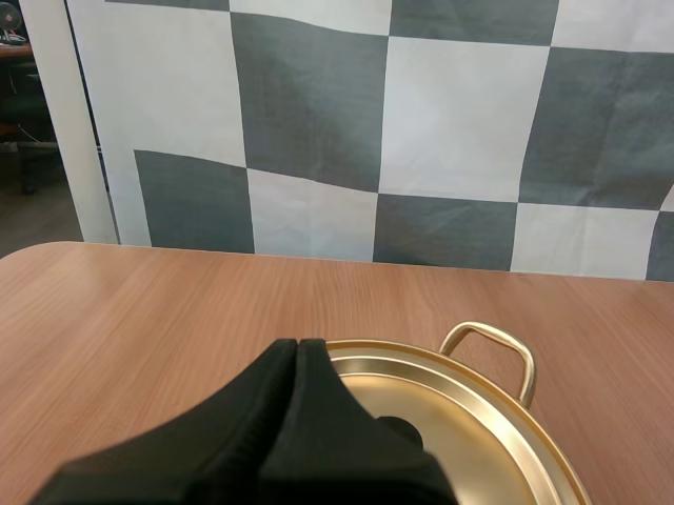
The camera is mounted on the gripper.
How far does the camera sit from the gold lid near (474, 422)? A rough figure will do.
21 cm

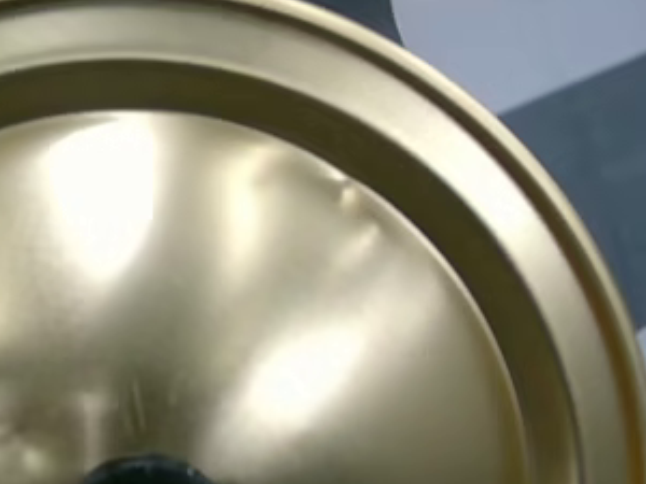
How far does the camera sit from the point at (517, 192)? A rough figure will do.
16 cm

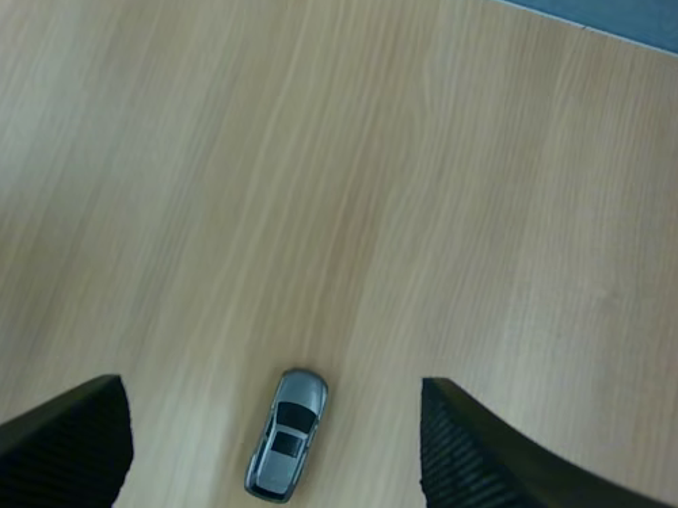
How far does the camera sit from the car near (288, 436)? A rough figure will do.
26 cm

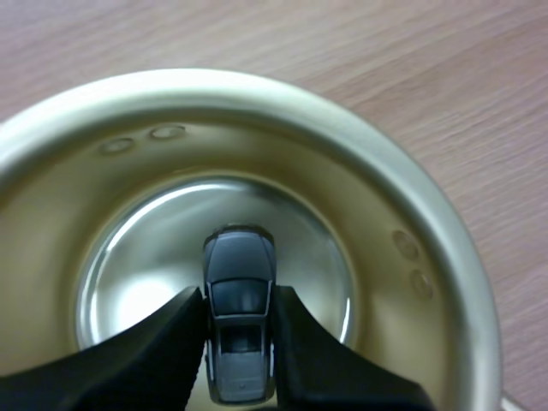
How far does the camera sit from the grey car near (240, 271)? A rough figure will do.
11 cm

